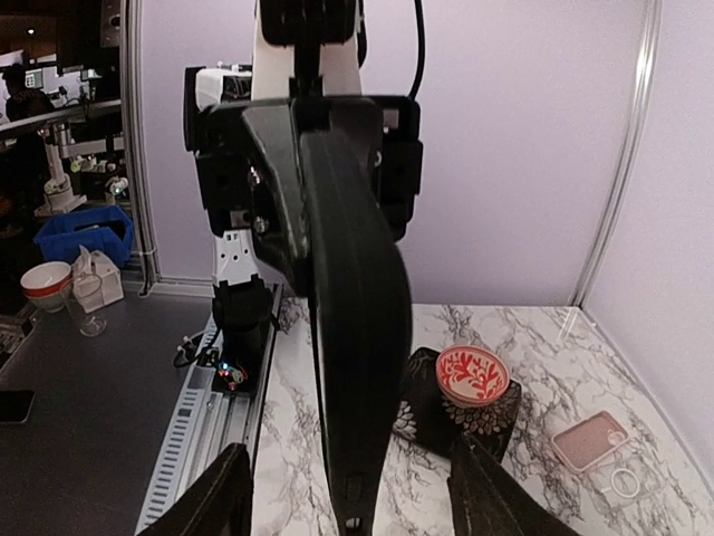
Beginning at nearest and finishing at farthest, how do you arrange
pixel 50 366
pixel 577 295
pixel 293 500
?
pixel 293 500, pixel 50 366, pixel 577 295

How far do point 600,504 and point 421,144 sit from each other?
1.769ft

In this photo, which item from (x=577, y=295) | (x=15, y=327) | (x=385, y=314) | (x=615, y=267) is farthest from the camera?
(x=577, y=295)

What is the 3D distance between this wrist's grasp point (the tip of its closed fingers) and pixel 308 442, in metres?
0.431

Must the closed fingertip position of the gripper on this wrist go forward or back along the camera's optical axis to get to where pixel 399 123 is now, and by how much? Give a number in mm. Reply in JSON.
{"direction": "forward", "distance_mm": 77}

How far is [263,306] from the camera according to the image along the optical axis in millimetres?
548

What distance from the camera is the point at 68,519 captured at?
1.008 feet

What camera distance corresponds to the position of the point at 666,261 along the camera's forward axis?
0.586m

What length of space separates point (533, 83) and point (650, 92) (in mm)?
310

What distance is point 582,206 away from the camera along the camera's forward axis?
76.9 cm

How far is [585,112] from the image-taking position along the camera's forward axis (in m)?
0.668

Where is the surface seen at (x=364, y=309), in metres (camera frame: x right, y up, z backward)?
(0.002, -0.007, -0.058)

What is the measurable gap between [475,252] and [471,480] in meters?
0.776

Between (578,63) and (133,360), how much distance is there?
40.04 inches

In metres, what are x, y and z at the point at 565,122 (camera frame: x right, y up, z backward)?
(0.453, 0.298, -0.678)

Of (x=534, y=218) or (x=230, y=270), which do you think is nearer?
(x=230, y=270)

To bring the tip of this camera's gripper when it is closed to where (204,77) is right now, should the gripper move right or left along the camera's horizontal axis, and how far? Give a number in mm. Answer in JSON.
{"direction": "left", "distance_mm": 171}

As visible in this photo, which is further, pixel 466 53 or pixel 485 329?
pixel 485 329

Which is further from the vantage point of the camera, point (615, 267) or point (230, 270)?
point (615, 267)

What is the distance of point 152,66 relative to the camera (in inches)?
23.08

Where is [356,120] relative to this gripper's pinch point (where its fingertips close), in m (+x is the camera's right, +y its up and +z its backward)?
(0.002, 0.105, -0.041)

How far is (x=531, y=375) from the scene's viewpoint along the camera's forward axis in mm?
616

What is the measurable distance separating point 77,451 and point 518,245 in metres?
0.905

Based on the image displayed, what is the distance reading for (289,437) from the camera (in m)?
0.484

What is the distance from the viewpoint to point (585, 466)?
17.29 inches

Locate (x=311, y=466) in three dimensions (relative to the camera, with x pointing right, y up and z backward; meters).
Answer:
(-0.046, -0.256, -0.446)

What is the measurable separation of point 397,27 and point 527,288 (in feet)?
2.111
